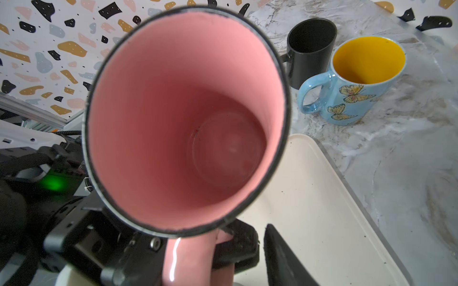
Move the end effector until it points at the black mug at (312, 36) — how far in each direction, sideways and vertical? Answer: right by 18.0 centimeters; up by 11.9 centimeters
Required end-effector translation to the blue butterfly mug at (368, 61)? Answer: right by 22.7 centimeters; up by 7.9 centimeters; forward by 21.4 centimeters
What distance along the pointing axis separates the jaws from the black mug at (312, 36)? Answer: 31.5 centimeters
